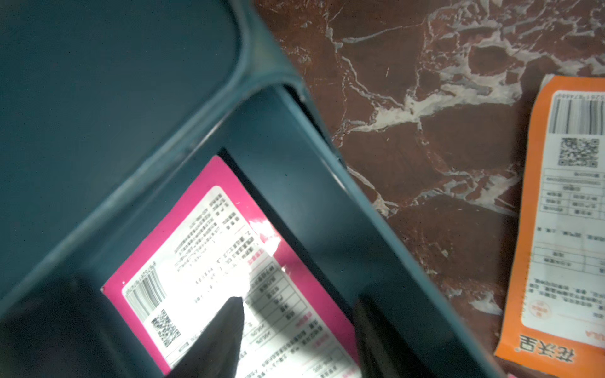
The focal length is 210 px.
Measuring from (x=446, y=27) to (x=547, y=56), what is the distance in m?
0.064

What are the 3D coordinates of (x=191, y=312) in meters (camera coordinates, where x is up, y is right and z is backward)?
(-0.067, -0.061, -0.122)

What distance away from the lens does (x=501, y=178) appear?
0.144 metres

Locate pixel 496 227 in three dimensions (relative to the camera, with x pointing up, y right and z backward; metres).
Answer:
(-0.026, 0.134, -0.143)

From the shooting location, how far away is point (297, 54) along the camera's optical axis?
7.51 inches

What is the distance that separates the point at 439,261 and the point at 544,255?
5.6 centimetres

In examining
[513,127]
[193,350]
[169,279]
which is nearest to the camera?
[193,350]

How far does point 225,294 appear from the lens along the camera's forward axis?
11.7 cm

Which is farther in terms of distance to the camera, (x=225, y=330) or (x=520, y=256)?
(x=520, y=256)

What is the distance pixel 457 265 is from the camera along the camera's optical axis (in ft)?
0.488

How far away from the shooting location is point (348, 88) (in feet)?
0.579

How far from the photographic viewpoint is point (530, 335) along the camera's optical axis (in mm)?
132

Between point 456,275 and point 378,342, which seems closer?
point 378,342

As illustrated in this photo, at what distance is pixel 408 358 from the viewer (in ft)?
0.204

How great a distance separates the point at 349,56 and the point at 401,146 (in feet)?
0.271

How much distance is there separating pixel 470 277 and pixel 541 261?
0.039 meters

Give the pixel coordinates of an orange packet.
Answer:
(562,229)

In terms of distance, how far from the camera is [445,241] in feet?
0.497
